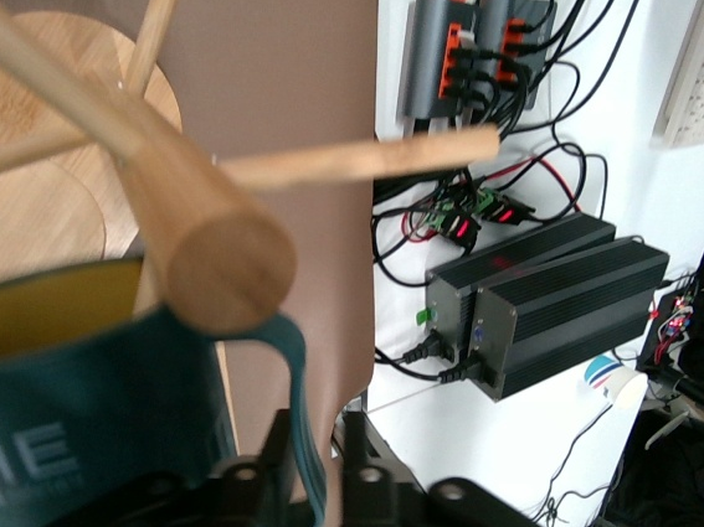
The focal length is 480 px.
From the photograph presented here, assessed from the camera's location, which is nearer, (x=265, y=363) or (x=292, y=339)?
(x=292, y=339)

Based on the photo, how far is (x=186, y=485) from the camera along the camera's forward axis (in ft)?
0.36

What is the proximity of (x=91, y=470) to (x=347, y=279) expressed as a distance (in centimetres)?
37.3

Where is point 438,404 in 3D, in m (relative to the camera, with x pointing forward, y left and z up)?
(0.657, -0.119, -0.195)

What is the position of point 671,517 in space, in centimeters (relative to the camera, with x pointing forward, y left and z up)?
(135.7, -91.9, -73.3)

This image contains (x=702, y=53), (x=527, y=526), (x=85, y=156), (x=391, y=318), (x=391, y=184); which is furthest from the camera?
(x=702, y=53)

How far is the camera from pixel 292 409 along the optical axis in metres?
0.14

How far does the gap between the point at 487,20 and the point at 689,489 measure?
4.973 feet

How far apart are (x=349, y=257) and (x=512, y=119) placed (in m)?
0.19

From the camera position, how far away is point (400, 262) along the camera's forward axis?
51.3 cm

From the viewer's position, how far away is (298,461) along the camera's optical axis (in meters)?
0.14

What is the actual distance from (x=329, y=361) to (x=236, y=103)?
0.27 m

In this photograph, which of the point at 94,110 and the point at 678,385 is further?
the point at 678,385

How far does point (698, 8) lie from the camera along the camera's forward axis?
0.57 m

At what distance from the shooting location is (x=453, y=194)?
1.573ft

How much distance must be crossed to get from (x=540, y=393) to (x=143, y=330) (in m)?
0.80

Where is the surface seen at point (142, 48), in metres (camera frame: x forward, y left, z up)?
(0.205, 0.089, 0.091)

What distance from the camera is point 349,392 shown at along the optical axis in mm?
529

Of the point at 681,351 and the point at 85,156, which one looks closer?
the point at 85,156

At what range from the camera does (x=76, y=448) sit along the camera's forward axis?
10.1 centimetres

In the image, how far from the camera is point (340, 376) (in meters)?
0.51

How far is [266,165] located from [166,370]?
0.182 feet

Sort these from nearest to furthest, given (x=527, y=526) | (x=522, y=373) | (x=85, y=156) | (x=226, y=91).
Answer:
(x=527, y=526)
(x=85, y=156)
(x=226, y=91)
(x=522, y=373)
